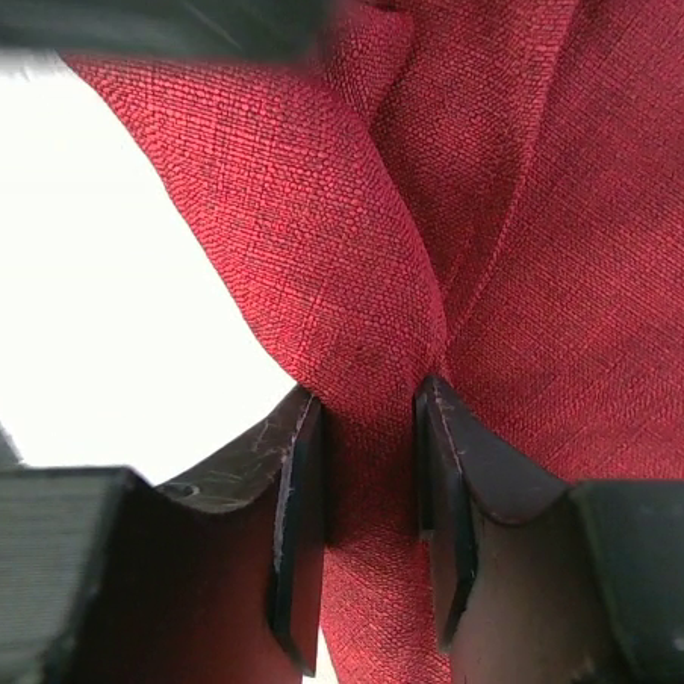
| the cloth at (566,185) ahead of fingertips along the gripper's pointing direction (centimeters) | 2.4 |
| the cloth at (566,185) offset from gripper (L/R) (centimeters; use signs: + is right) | +4.2 |
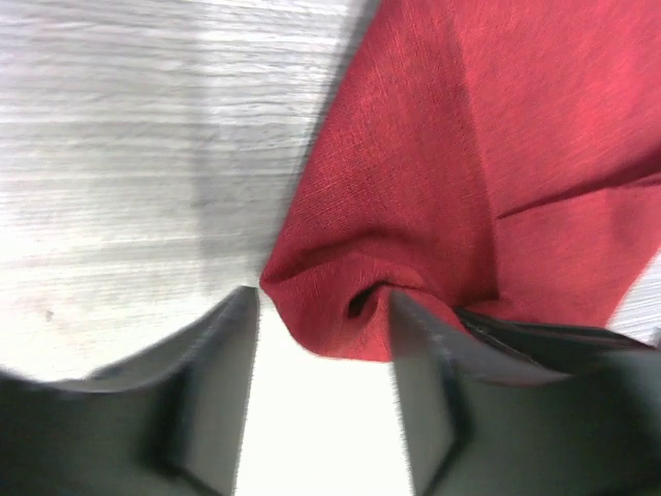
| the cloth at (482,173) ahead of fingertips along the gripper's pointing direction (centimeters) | 7.9 |
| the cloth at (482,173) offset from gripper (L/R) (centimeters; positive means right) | +8.1 |
